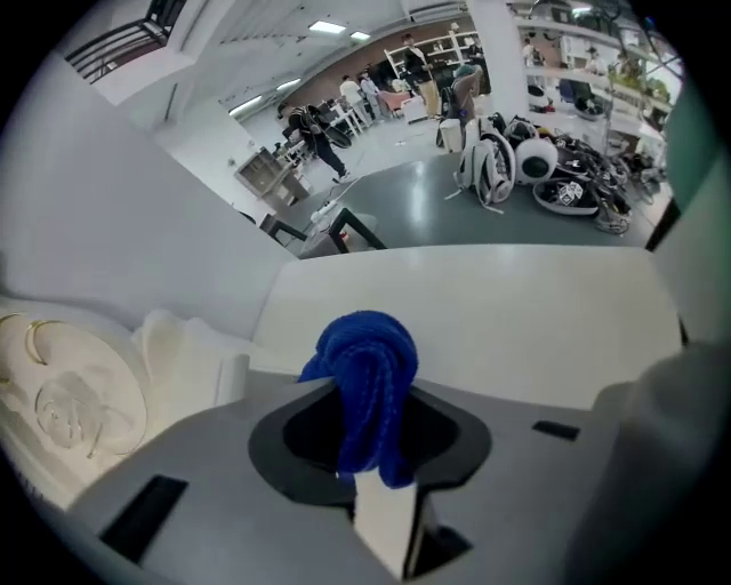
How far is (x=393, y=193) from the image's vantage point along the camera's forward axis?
154.5cm

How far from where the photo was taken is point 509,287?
100 millimetres

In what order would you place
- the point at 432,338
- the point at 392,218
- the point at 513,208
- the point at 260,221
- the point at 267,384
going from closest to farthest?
the point at 267,384 → the point at 432,338 → the point at 513,208 → the point at 392,218 → the point at 260,221

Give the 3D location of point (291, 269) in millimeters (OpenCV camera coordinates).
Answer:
(-109, -35, 246)

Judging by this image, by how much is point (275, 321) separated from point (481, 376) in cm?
22.2

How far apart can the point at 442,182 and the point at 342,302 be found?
168.7 centimetres

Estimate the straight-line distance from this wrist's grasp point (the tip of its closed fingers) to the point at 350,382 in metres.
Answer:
0.024

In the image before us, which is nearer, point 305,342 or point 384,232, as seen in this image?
point 305,342

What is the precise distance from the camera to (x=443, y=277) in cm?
12.7

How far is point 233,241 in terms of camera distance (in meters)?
0.196

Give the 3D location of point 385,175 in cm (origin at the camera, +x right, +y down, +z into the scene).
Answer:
(24.9, -139.2, 180.8)

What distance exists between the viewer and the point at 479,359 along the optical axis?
3.67 inches

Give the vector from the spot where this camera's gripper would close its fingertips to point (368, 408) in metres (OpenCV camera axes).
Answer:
(-0.006, 0.012, -0.023)

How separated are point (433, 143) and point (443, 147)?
27.4cm

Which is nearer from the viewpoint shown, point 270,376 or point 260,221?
point 270,376

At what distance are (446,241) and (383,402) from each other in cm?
115.2

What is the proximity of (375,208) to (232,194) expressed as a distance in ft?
8.251

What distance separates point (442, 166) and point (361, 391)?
2.058 meters

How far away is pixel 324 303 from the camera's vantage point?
18.1cm

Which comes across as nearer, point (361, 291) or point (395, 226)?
point (361, 291)

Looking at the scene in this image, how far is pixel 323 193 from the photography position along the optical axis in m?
2.352

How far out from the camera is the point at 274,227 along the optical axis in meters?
0.806

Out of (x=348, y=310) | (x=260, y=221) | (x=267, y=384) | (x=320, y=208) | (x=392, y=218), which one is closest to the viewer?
(x=267, y=384)

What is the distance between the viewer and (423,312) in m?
0.124

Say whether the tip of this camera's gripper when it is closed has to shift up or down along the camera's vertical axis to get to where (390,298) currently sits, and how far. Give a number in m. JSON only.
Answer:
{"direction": "up", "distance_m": 0.048}

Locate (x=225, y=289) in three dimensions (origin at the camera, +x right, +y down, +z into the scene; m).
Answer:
(-0.179, -0.004, 0.188)

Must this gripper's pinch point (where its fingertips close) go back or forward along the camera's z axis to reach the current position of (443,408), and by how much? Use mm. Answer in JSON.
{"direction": "back", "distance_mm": 43}
